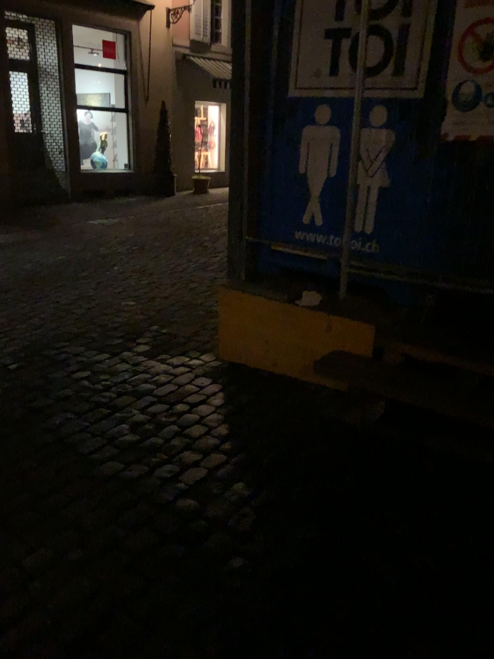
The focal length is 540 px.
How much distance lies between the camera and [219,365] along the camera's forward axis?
11.5 feet

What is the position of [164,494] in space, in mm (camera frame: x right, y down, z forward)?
(-338, 714, 2262)

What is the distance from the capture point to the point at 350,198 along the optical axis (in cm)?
293

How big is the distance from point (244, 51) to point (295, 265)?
1.28 metres

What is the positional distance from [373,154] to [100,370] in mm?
2107

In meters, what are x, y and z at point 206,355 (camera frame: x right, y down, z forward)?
(-0.27, 0.22, 3.69)

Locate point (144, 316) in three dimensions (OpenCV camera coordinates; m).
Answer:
(-0.84, -0.05, 4.50)

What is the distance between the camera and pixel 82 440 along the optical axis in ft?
8.95

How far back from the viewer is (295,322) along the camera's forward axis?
315cm

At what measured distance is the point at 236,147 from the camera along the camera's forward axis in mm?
3418

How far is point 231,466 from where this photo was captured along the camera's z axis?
2.44 meters

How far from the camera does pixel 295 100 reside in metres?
2.98

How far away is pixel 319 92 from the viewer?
2877 mm

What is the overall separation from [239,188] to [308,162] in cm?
65

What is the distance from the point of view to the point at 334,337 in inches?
118

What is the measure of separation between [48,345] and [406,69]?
9.70 ft

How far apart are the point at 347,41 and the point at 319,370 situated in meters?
1.66
